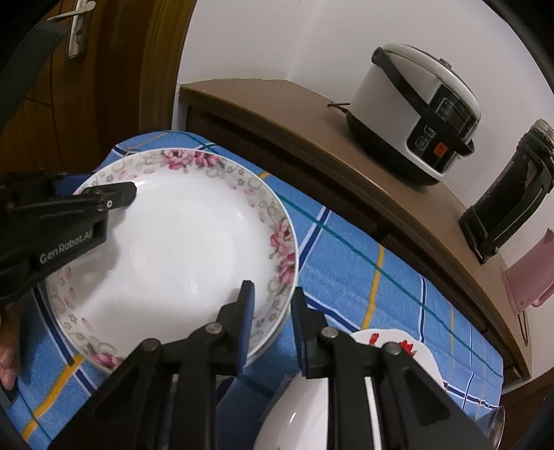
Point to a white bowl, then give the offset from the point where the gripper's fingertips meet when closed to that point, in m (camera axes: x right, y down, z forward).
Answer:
(301, 412), offset (0.017, 0.067, -0.038)

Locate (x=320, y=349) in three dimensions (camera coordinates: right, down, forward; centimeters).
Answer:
(1.9, 4.3, 7.0)

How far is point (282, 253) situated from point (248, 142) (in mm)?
199

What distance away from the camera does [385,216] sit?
23.7cm

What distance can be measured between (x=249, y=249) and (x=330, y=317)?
0.275 feet

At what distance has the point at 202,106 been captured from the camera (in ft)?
0.864

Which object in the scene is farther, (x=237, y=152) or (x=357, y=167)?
(x=237, y=152)

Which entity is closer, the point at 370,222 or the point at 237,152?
the point at 370,222

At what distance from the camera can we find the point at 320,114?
336mm

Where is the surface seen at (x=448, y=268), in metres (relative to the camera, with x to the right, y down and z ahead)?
(0.255, 0.046, 0.220)

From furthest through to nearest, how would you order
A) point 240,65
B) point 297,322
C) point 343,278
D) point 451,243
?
point 240,65
point 451,243
point 343,278
point 297,322

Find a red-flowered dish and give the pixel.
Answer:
(422, 361)

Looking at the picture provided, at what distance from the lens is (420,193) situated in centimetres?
28.1

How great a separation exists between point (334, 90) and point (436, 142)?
406 mm

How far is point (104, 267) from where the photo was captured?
11.5 cm

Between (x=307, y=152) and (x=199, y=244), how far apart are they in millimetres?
172

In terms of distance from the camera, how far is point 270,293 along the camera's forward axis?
0.129m

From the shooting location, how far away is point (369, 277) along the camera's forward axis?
19.2cm

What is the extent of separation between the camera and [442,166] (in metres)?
0.231
